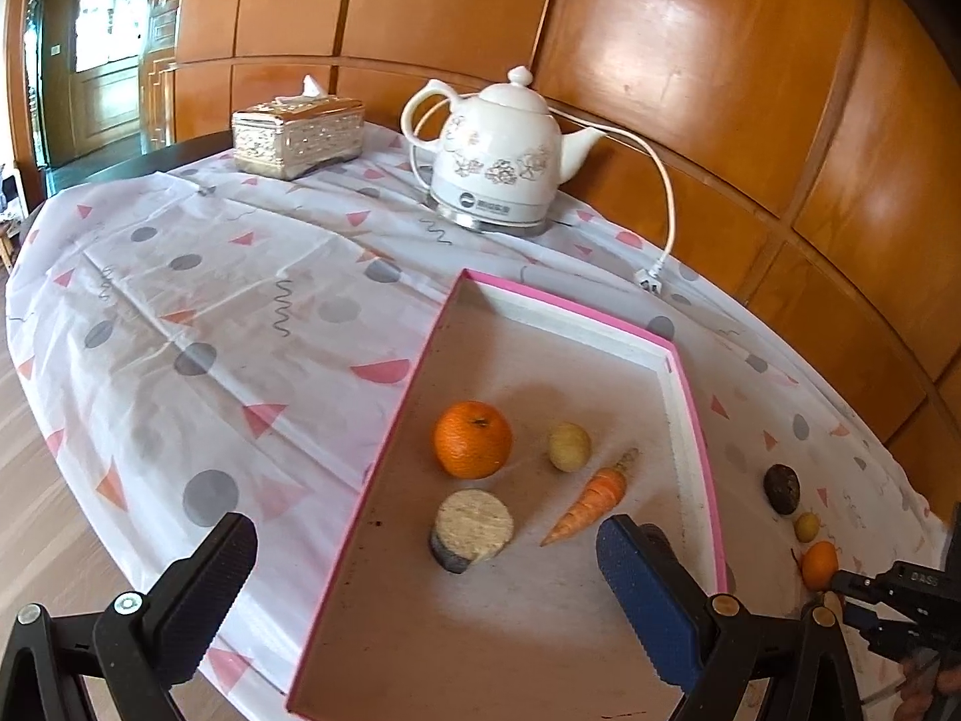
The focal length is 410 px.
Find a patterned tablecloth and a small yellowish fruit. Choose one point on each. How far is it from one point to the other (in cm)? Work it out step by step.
Patterned tablecloth: at (197, 304), depth ~ 27.0 cm
Small yellowish fruit: at (569, 447), depth ~ 21.0 cm
Gap in the image plane ~ 26.9 cm
Depth gap = 27.0 - 21.0 = 6.0 cm
Distance = sqrt(gap in the image plane**2 + depth gap**2) = sqrt(26.9**2 + 6.0**2) = 27.6 cm
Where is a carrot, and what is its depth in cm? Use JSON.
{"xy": [589, 498], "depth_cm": 19.6}
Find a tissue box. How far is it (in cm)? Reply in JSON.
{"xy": [296, 131], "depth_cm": 42.6}
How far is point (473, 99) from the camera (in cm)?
36.1
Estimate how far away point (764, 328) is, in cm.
39.6
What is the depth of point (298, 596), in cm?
15.7
